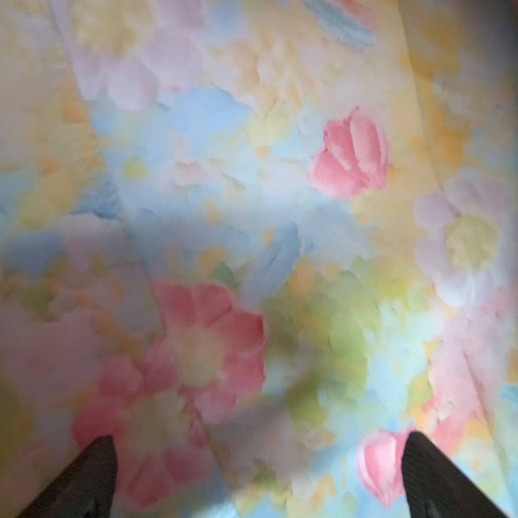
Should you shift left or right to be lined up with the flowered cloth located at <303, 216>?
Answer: right
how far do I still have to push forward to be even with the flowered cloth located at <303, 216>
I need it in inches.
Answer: approx. 2.0 in
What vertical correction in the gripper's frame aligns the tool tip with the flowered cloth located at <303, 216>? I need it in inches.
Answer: 1.8 in up
